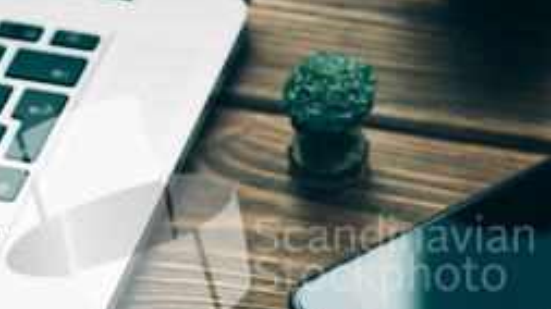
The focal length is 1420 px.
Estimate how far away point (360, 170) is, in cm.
50.2
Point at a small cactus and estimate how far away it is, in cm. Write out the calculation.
Pixel: (329, 118)
Opposite edges: (325, 188), (332, 53)
Size in the image = √((332 − 325)² + (188 − 53)²) = 135 px
Real size ≈ 4.6 cm
Distance = focal length × real size / size in the image = 1420 × 4.6 / 135 = 48.4 cm
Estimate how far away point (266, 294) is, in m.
0.471
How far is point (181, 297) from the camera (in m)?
0.471
